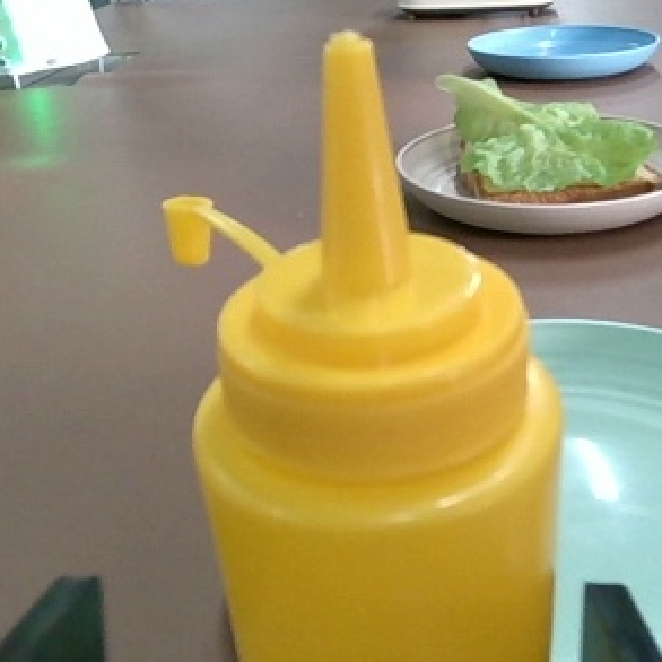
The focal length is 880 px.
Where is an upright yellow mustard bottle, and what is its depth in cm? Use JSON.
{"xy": [382, 511], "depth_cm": 9.3}
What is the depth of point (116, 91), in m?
0.938
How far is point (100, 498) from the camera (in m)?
0.314
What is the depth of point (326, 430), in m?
0.093
